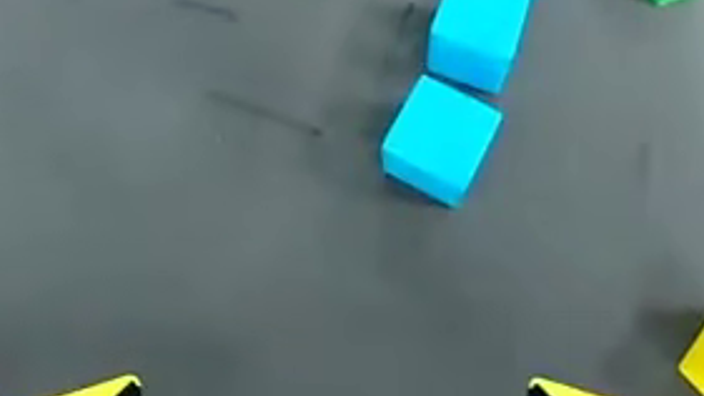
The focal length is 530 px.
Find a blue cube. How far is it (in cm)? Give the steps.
Location: (439, 139)
Edge pixels: (397, 119), (482, 162)
Apparent size = sqrt((482 - 397)^2 + (162 - 119)^2) = 95 px
True size ≈ 3.0 cm
Depth = focal length * true size / apparent size = 530 * 3.0 / 95 = 16.7 cm
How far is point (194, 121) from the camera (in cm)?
20.9
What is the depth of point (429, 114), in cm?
16.7
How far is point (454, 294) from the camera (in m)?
0.182
